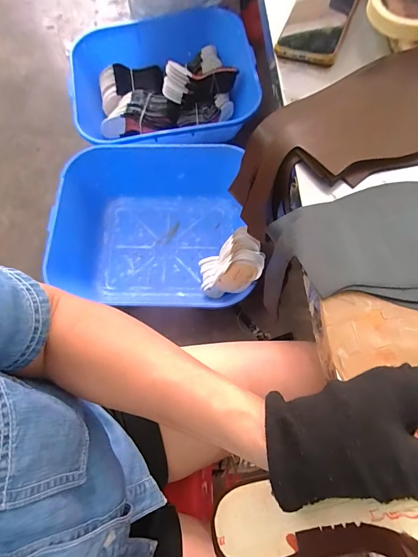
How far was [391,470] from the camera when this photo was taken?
0.150m

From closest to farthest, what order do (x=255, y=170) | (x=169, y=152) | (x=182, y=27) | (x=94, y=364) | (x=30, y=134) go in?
1. (x=94, y=364)
2. (x=255, y=170)
3. (x=169, y=152)
4. (x=182, y=27)
5. (x=30, y=134)

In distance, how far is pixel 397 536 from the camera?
0.154 metres

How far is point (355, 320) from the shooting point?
0.314 m

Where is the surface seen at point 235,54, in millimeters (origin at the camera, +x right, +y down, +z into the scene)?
(97, -777, 1312)

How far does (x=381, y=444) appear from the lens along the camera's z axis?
0.153 meters

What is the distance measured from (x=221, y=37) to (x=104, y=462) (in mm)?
1454

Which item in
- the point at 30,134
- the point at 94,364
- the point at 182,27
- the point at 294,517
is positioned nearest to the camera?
the point at 294,517

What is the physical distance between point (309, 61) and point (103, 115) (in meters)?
1.048

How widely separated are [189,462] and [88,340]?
243mm

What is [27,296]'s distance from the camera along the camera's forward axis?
0.785 feet

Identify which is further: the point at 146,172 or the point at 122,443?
the point at 146,172

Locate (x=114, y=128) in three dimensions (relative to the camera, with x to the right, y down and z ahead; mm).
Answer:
(-328, -514, 1296)

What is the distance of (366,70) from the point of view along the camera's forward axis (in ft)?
1.342

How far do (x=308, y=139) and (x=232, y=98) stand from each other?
103.5 cm

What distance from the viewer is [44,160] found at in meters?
1.396

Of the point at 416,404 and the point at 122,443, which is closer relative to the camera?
the point at 416,404

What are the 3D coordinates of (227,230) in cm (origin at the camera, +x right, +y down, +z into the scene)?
(6.3, -14.9, 114.8)

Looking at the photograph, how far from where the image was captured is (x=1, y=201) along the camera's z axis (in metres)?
1.320

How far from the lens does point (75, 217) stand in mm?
1180

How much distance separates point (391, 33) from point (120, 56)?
1229mm

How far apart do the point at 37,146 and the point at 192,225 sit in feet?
2.409
